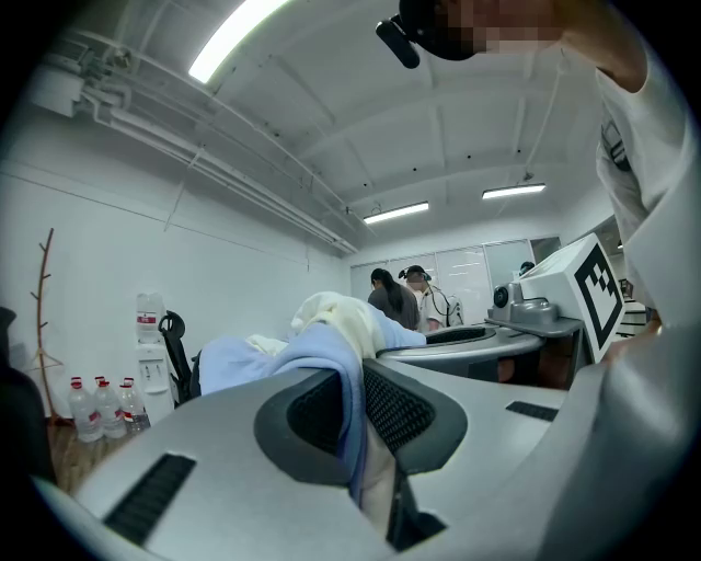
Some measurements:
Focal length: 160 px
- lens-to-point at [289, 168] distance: 2.47 m
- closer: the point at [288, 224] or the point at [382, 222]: the point at [288, 224]
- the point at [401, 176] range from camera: 2.85 m
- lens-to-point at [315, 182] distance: 2.96 m
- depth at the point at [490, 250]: 2.82 m
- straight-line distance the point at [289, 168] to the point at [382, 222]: 2.53 m
